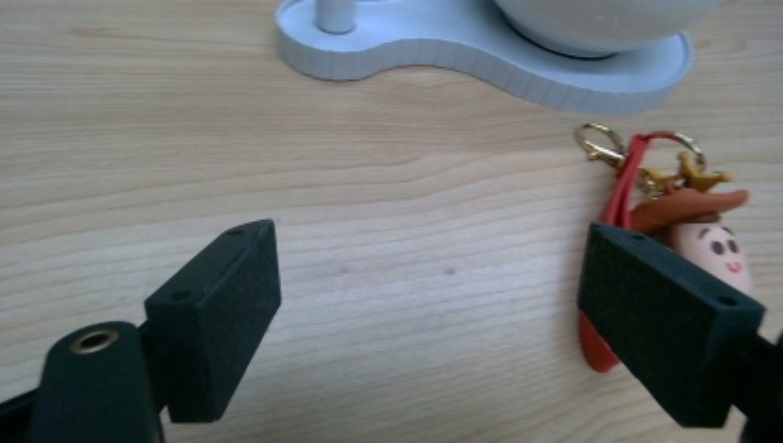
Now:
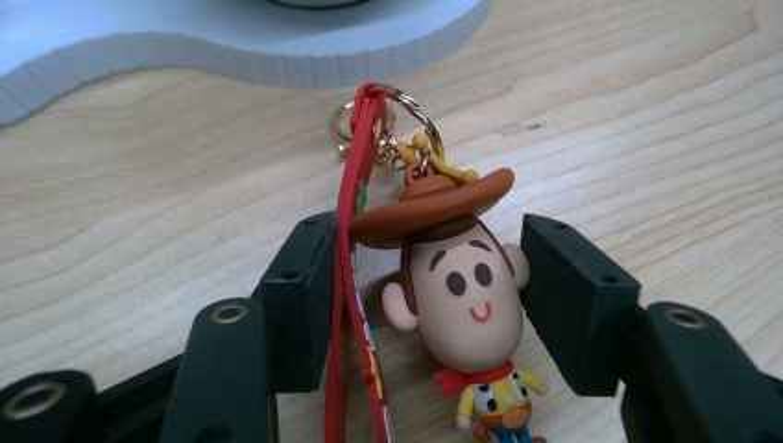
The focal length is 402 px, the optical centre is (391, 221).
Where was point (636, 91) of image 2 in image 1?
out of view
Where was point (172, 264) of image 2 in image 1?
[480, 196]
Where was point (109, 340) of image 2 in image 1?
[446, 232]
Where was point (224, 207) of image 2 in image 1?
[508, 169]
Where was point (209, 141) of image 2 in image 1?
[490, 124]
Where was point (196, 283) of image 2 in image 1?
[498, 211]
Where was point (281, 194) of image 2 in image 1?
[546, 171]
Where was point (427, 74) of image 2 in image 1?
[634, 119]
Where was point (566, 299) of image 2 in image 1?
on the gripper
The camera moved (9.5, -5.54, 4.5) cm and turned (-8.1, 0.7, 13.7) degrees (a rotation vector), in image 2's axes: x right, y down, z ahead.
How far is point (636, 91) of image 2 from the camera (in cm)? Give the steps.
Same point in image 1: out of view, so can't triangulate
Depth by eye ≈ 16.1 cm
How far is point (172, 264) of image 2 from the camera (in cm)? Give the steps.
Same point in image 1: (480, 196)
Lens distortion: small
Without the rotation = (480, 196) rotated by (8.1, -0.7, -13.7) degrees = (461, 118)
Disparity in x = 461 − 172 = 289 px
Pixels from centre = 461 − 391 = 70 px
Depth = (focal length × move right − pixels from centre × move ahead) ÷ disparity = (402 × 9.5 − 70 × 4.5) ÷ 289 = (3819 − 315) ÷ 289 = 3504 ÷ 289 = 12.1 cm
